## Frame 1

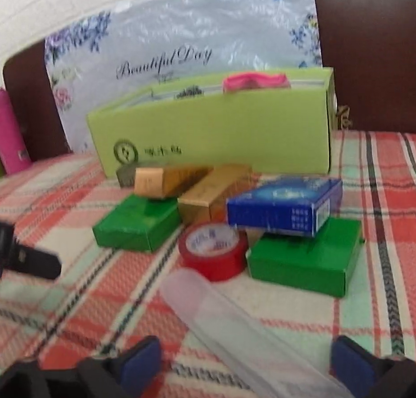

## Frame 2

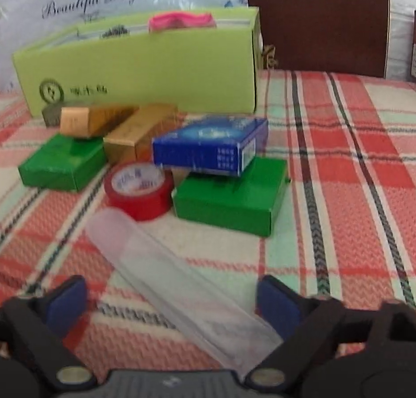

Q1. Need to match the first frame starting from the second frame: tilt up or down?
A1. up

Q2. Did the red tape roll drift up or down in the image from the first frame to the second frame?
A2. up

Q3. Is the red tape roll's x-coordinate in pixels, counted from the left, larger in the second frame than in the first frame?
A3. no

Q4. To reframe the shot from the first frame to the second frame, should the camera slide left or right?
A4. right

